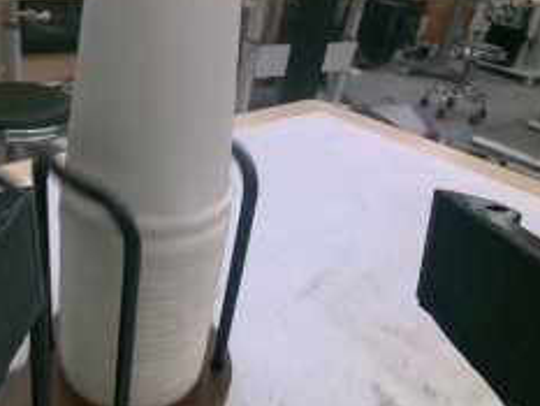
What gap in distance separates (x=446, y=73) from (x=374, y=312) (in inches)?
165.49

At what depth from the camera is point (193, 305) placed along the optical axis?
216 mm

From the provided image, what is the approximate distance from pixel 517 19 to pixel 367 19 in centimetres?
146.6

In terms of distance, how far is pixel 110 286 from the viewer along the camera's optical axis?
0.638 feet

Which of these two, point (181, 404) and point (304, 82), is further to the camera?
point (304, 82)

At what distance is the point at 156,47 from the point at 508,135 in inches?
128.46

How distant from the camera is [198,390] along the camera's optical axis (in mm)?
251

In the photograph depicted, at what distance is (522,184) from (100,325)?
574 millimetres

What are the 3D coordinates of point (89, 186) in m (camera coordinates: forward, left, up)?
(0.166, 0.062, 0.006)

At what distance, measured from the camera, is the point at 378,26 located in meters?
4.11

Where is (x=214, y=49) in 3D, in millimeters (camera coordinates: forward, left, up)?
(171, 19, 52)

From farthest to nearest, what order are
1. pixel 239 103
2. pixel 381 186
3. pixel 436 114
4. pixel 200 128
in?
pixel 436 114 → pixel 239 103 → pixel 381 186 → pixel 200 128

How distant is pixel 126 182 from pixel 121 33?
0.05 meters

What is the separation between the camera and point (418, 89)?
147.58 inches

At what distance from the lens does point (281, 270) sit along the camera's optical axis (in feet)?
1.24

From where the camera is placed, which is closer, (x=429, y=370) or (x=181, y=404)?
(x=181, y=404)

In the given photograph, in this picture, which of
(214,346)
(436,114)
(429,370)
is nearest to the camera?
(214,346)

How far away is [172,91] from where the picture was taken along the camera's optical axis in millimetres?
168

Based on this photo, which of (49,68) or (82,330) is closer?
(82,330)

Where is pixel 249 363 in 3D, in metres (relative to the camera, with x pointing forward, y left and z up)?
(0.290, 0.013, -0.092)

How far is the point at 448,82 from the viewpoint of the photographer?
4.09 m

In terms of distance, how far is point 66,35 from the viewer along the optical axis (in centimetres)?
252.0

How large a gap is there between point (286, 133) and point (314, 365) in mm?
384
